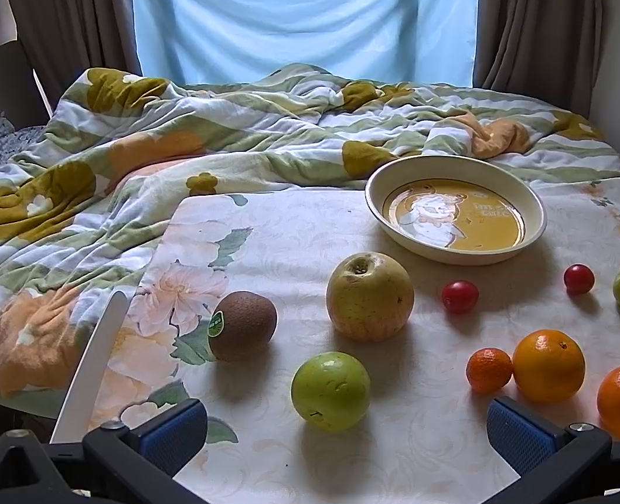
How far is the green apple at pixel (331,391) from me, looking through this camera? A rough figure will do. Answer in a sentence.

The camera sees the green apple at pixel (331,391) at a depth of 258 mm.

Depth-wise, the spot at (512,392) or the spot at (528,51): which comes first? Answer in a sentence.

Out of the spot at (512,392) and the spot at (528,51), closest to the camera is the spot at (512,392).

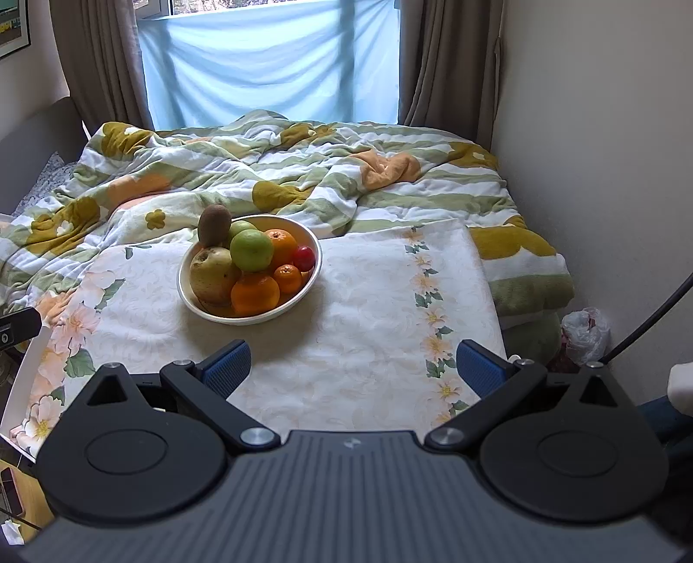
How far is the spot at (540,218) from me, looking through this camera? A rough figure will do. Answer in a sentence.

The camera sees the spot at (540,218) at a depth of 937 mm.

Depth-wise, the fruit bowl at pixel (248,315) or the spot at (458,249): which comes first? Answer in a sentence.

Out of the fruit bowl at pixel (248,315) and the spot at (458,249), closest to the camera is the fruit bowl at pixel (248,315).

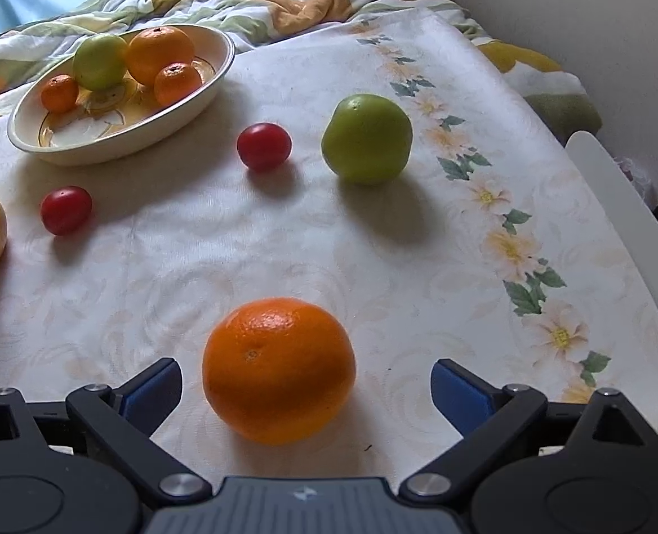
How far is the green apple at pixel (367,138) from me, looking through this camera? A rough figure will do. Answer in a sentence.

The camera sees the green apple at pixel (367,138) at a depth of 211 mm.

Depth-wise, the spot at (263,467) or the table at pixel (163,290): which comes first? Answer in a sentence.

Out of the spot at (263,467) and the table at pixel (163,290), closest to the camera is the spot at (263,467).

